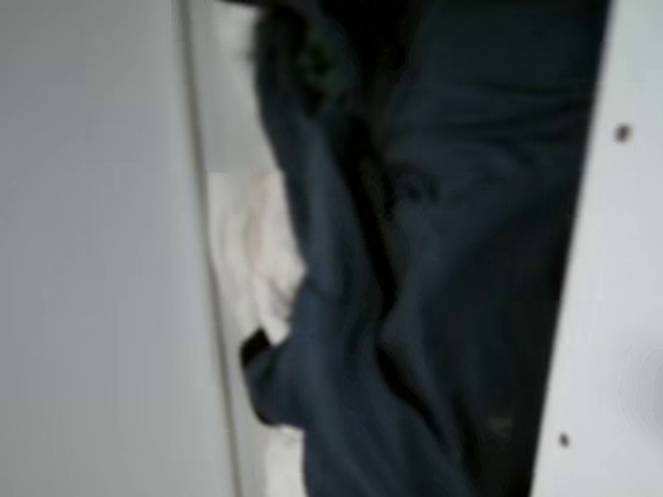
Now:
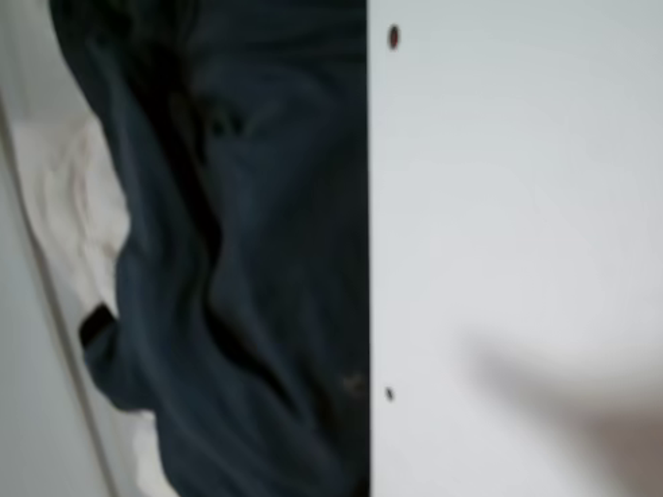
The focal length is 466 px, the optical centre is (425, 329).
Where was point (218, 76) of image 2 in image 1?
[422, 150]
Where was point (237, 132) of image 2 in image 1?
[431, 197]
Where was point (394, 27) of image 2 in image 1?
[624, 126]
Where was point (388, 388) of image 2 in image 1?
[563, 434]
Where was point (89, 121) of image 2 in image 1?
[270, 176]
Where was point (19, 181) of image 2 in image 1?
[206, 220]
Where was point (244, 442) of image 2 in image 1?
[389, 467]
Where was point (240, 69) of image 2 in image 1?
[444, 146]
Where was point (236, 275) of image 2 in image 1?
[411, 317]
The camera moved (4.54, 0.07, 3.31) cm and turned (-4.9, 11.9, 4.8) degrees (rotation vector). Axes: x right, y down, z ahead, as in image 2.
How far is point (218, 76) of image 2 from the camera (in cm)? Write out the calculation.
Same point in image 1: (422, 150)
Lens distortion: small
With the camera's turn undone = (422, 150) rotated by (4.9, -11.9, -4.8) degrees = (304, 102)
Disparity in x = 304 − 218 = 86 px
Pixels from centre = 304 − 425 = -121 px
Depth = (focal length × move right − pixels from centre × move ahead) ÷ disparity = (466 × 4.54 − (-121) × 3.31) ÷ 86 = (2115.64 − (-400.51)) ÷ 86 = 2516.15 ÷ 86 = 29.3 cm
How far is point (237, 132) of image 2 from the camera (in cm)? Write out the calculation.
Same point in image 1: (431, 197)
Lens distortion: small
With the camera's turn undone = (431, 197) rotated by (4.9, -11.9, -4.8) degrees = (318, 153)
Disparity in x = 318 − 237 = 81 px
Pixels from centre = 318 − 425 = -107 px
Depth = (focal length × move right − pixels from centre × move ahead) ÷ disparity = (466 × 4.54 − (-107) × 3.31) ÷ 81 = (2115.64 − (-354.17)) ÷ 81 = 2469.81 ÷ 81 = 30.5 cm
